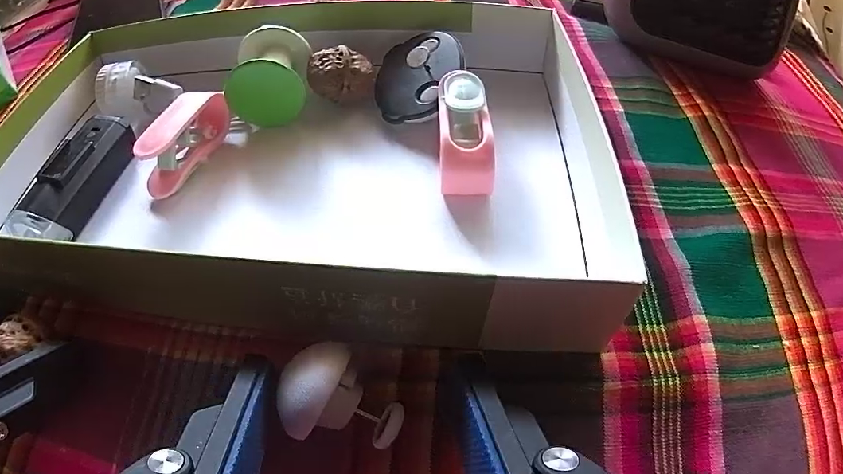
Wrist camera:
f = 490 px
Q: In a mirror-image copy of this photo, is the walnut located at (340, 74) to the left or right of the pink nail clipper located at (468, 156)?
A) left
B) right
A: B
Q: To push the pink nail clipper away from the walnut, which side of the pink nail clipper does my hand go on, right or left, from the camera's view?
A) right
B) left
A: B
